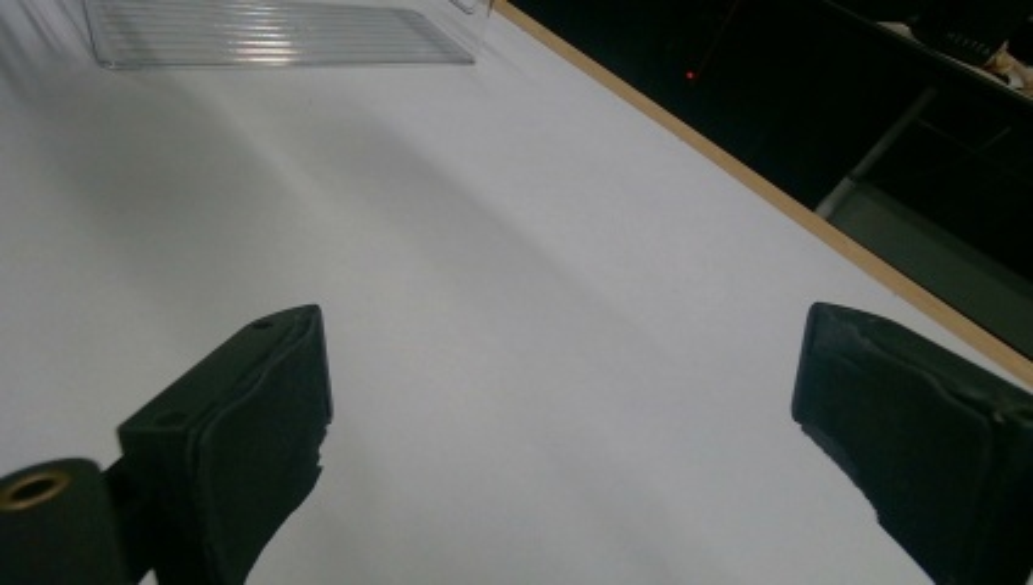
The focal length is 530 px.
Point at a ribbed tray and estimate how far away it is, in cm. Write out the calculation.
Location: (266, 30)
Opposite edges: (88, 35), (481, 35)
Apparent size = 481 - 88 = 393 px
True size ~ 25.2 cm
Depth = focal length * true size / apparent size = 530 * 25.2 / 393 = 34.0 cm
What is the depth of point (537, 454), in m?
0.188
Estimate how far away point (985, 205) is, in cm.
139.4
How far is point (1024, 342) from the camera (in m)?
1.335
